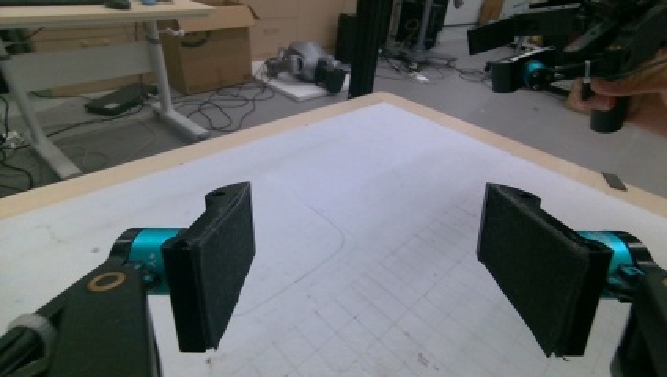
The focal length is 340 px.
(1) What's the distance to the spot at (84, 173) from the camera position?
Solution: Roughly 1470mm.
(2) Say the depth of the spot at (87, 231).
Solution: Roughly 312mm.
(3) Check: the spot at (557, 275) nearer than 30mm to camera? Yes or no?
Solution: No.
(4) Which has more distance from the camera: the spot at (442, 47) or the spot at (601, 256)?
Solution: The spot at (442, 47).
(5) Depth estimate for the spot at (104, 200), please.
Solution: Roughly 350mm.
